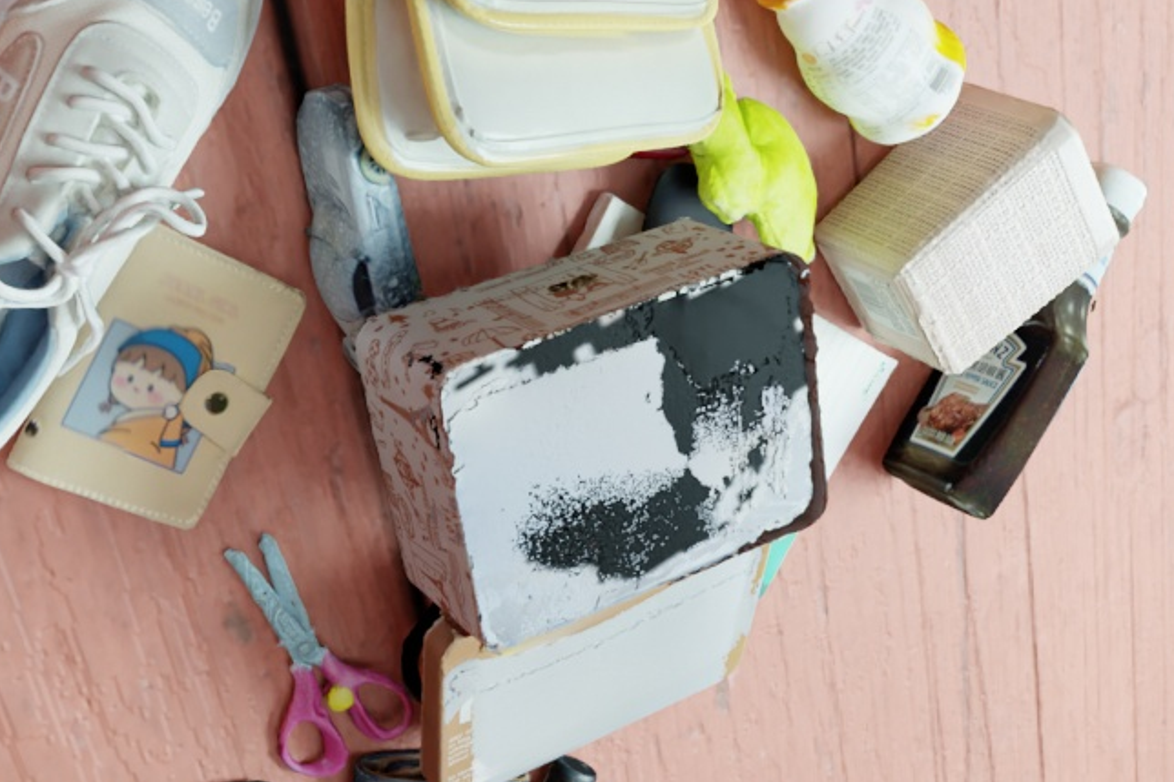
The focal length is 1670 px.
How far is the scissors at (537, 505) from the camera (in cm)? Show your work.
Edges: (401, 545), (685, 454)
Actual size across the view ≈ 14.6 cm
Size in the image = √((685 − 401)² + (545 − 454)²) = 298 px
Depth = focal length × actual size ÷ size in the image = 1670 × 14.6 ÷ 298 = 81.8 cm
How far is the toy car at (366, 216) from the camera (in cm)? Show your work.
Edges: (322, 87), (377, 315)
Actual size across the view ≈ 9.6 cm
Size in the image = √((377 − 322)² + (315 − 87)²) = 235 px
Depth = focal length × actual size ÷ size in the image = 1670 × 9.6 ÷ 235 = 68.2 cm
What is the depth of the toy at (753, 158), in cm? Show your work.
Edges: (690, 146), (816, 212)
Actual size across the view ≈ 6.6 cm
Size in the image = √((816 − 690)² + (212 − 146)²) = 142 px
Depth = focal length × actual size ÷ size in the image = 1670 × 6.6 ÷ 142 = 77.6 cm
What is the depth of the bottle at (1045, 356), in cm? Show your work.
Edges: (1128, 171), (932, 498)
Actual size across the view ≈ 20.3 cm
Size in the image = √((1128 − 932)² + (498 − 171)²) = 381 px
Depth = focal length × actual size ÷ size in the image = 1670 × 20.3 ÷ 381 = 89.0 cm
